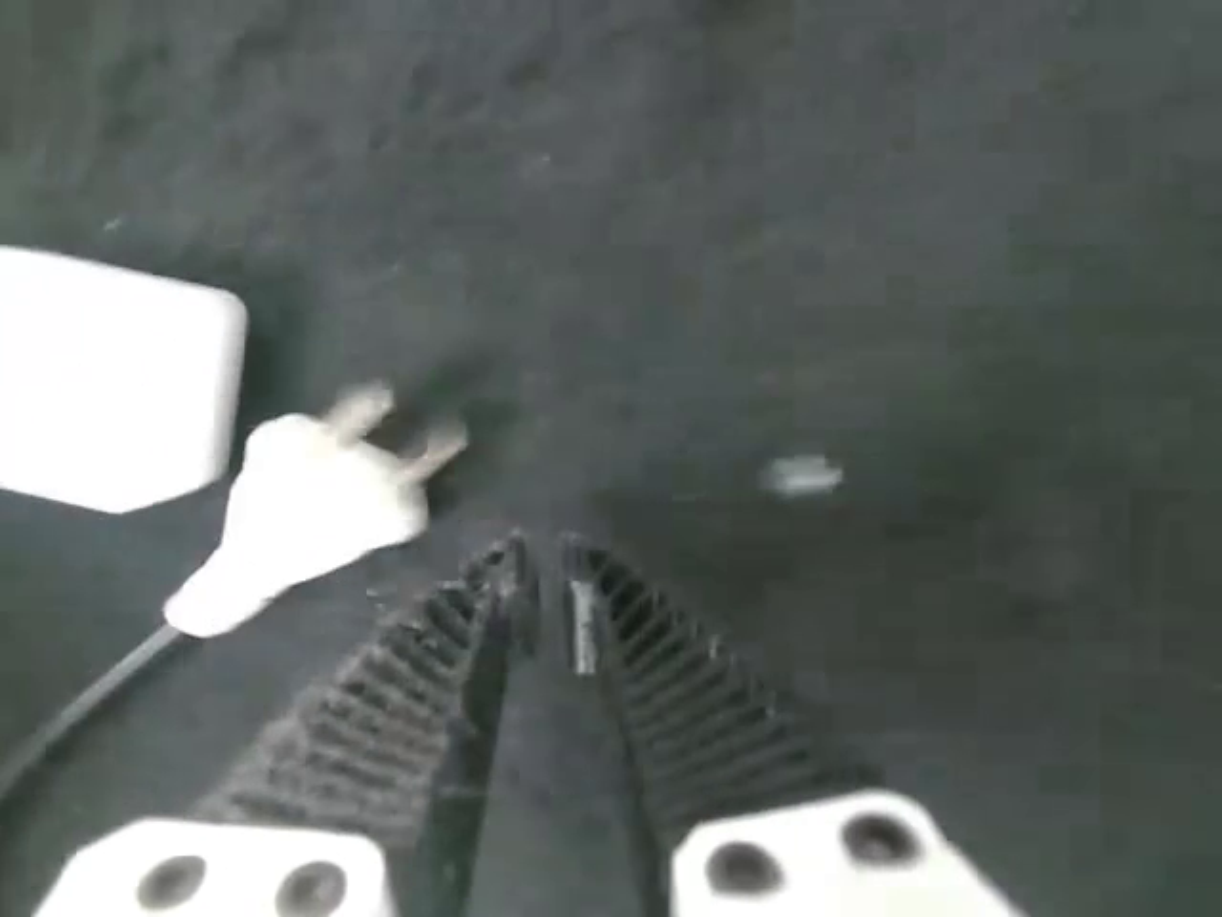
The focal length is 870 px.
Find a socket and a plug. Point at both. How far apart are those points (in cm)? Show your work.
Socket: pixel (113, 383), depth: about 11.9 cm
Plug: pixel (316, 499), depth: about 12.8 cm
Offset across the image: about 2.9 cm
Depth offset = 12.8 - 11.9 = 0.9 cm
Total distance = sqrt(offset across the image^2 + depth offset^2) = sqrt(2.9^2 + 0.9^2) = 3.0 cm
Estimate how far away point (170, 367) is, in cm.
12.0
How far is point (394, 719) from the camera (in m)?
0.094
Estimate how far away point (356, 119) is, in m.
0.124
